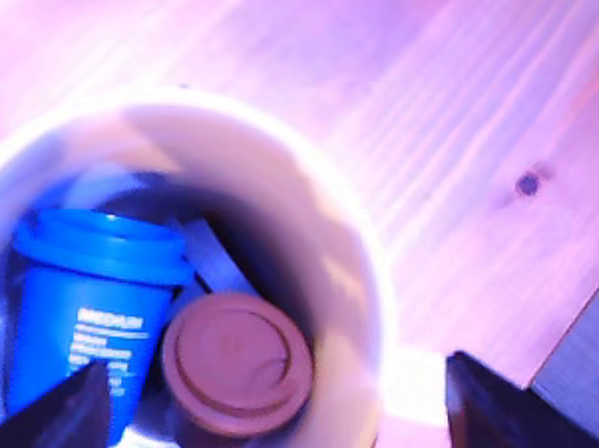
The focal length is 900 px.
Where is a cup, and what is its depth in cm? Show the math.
Position in the image: (102, 271)
Edge pixels: (19, 297), (156, 342)
Span in pixels = sqrt((156 - 19)^2 + (342 - 297)^2) = 144 px
Actual span ≈ 2.8 cm
Depth = focal length * actual span / span in pixels = 900 * 2.8 / 144 = 17.5 cm
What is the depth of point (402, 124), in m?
0.26
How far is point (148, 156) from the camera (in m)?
0.18
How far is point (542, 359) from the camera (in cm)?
24.9
